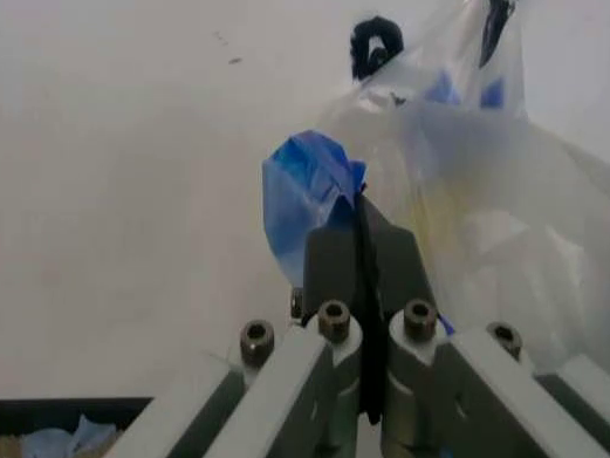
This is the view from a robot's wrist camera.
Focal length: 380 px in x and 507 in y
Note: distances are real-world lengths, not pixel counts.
The direct distance between the point at x=124, y=81 and the point at x=74, y=24 works out to 0.05 meters.
The direct distance between the point at x=530, y=60 and the point at x=603, y=152 works out to 0.20 meters.
The direct distance between the point at x=596, y=404 and the point at x=328, y=340 works out to 0.05 meters.
The point at x=328, y=340 appears at a camera distance of 0.09 meters.
Of the point at x=530, y=60 and the point at x=603, y=152, the camera is farther from the point at x=603, y=152.
Of the point at x=73, y=316 and the point at x=74, y=24, the shallower in depth is the point at x=74, y=24.
